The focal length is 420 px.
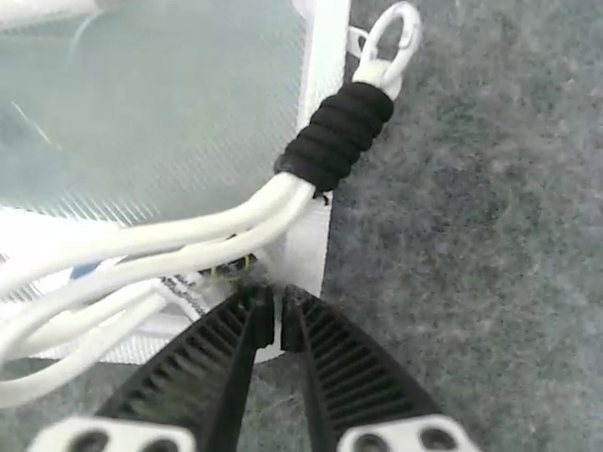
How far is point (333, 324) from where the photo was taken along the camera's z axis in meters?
0.112

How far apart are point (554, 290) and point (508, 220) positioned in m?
0.029

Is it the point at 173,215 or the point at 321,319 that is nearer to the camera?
the point at 321,319

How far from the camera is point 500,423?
0.144m

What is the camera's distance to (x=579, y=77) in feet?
0.544

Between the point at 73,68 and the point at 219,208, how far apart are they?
0.230 feet

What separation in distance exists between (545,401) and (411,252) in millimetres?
69

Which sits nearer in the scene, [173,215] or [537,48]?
[173,215]

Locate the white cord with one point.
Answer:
(142, 249)

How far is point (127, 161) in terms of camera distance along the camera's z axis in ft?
0.477

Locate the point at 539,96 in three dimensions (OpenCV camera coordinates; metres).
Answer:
(0.087, -0.050, 0.162)

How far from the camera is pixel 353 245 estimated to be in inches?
5.80

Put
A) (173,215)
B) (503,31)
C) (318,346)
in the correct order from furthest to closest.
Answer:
1. (503,31)
2. (173,215)
3. (318,346)

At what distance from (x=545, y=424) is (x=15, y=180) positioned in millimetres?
196

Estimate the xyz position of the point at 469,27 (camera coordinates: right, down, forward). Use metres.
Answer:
(0.061, -0.077, 0.164)

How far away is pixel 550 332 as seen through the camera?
15.0cm

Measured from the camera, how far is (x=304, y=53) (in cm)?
15.5

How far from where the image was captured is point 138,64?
150 millimetres
